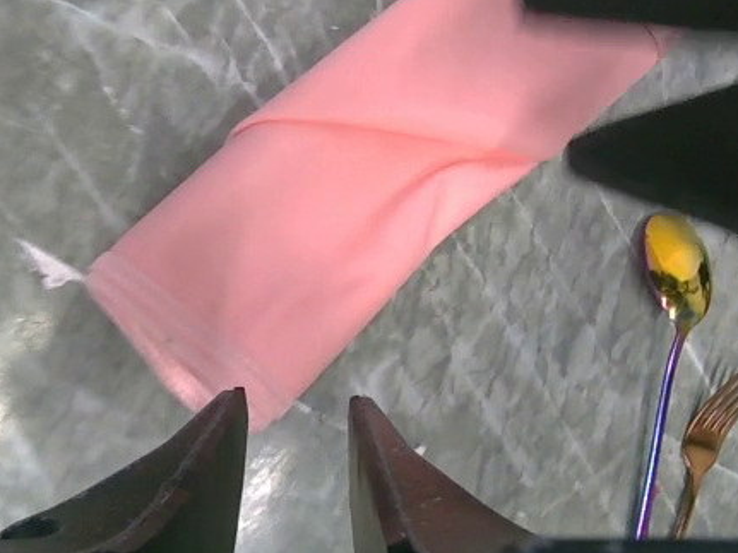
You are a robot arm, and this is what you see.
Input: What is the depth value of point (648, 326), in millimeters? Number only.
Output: 327
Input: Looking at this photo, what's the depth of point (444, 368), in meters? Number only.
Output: 0.286
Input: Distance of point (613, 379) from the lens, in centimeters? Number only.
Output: 32.0
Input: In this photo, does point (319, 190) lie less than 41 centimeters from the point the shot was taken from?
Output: Yes.
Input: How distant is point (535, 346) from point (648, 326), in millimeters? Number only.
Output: 64
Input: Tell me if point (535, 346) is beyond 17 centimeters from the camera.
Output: Yes.
